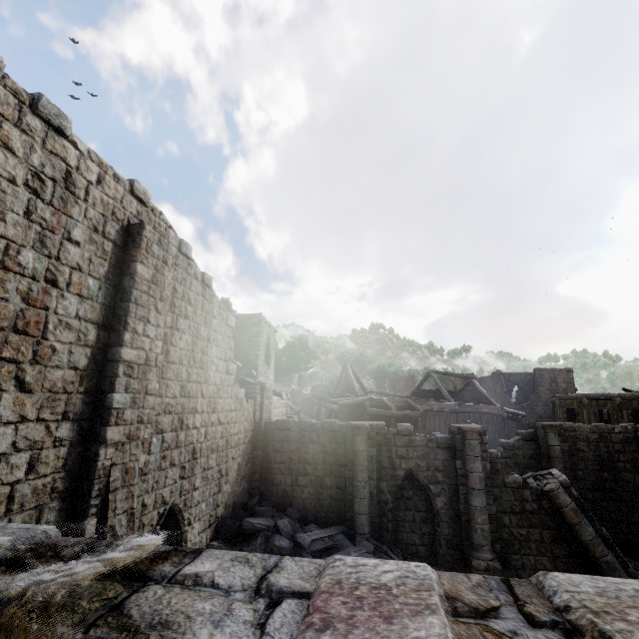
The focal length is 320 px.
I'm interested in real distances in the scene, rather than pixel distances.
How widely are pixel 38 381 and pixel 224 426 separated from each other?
740 cm

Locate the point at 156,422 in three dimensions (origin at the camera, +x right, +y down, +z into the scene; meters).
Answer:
(-4.33, 2.74, 8.48)

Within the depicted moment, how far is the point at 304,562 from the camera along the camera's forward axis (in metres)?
1.75

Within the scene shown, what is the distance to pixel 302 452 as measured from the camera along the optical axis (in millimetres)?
14844

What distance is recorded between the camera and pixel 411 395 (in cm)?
3753

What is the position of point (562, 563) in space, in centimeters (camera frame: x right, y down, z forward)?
(929, 932, 1220)

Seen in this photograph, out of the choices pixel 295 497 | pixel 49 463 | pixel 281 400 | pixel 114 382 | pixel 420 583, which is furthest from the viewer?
pixel 281 400

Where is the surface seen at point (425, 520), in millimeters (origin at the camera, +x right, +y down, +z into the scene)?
(4509, 8530, 13547)

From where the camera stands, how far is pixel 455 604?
139 cm

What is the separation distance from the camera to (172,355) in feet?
30.2

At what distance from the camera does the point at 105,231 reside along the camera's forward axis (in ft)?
23.0

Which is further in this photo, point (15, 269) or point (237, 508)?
point (237, 508)

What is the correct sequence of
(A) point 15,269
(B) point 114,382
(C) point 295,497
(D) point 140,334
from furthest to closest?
(C) point 295,497, (D) point 140,334, (B) point 114,382, (A) point 15,269

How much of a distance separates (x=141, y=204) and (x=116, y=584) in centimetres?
860

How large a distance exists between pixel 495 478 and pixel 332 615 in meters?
15.1

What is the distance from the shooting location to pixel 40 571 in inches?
56.6

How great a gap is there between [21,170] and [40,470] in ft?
16.9

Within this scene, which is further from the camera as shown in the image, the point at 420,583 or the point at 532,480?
the point at 532,480

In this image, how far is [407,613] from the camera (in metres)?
1.27

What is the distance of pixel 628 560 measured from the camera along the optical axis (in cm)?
1490

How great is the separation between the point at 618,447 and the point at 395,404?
14387 mm

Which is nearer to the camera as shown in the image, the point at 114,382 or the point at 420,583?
the point at 420,583

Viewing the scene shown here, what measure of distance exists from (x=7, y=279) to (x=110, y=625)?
6014 millimetres
